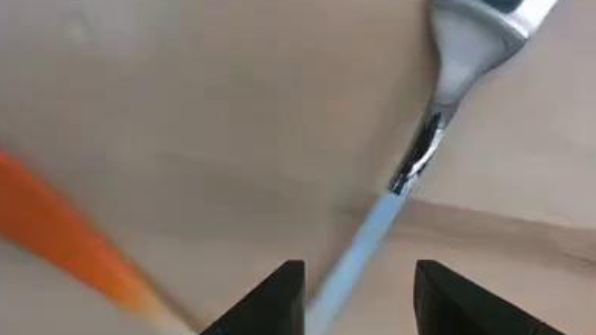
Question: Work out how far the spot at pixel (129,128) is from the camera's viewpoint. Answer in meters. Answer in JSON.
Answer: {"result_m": 0.109}

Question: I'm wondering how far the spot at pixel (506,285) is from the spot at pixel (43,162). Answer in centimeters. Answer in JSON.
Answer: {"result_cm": 12.3}

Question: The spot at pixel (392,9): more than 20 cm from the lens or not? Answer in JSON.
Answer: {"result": false}

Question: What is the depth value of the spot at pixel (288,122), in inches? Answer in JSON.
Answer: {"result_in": 4.4}

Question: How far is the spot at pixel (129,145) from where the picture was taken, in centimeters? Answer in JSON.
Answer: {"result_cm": 11.0}

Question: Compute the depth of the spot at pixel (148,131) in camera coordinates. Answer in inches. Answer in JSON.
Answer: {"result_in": 4.3}

